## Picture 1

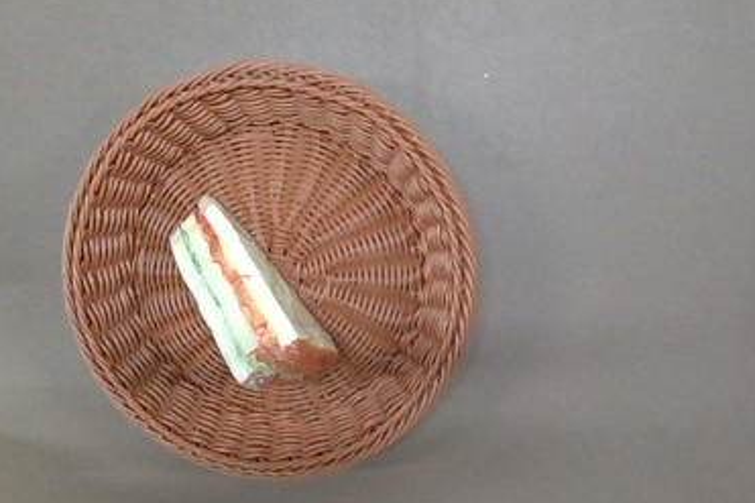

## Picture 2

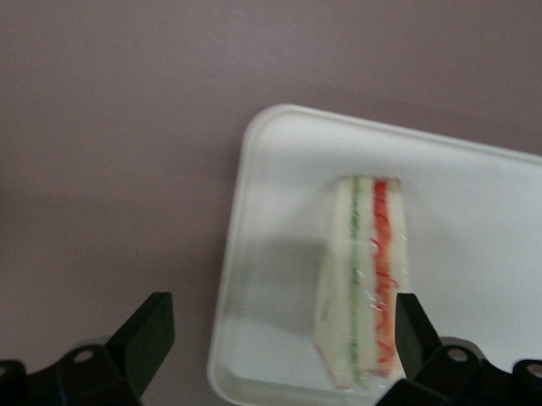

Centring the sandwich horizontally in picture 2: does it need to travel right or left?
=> left
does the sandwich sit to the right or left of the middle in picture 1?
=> left
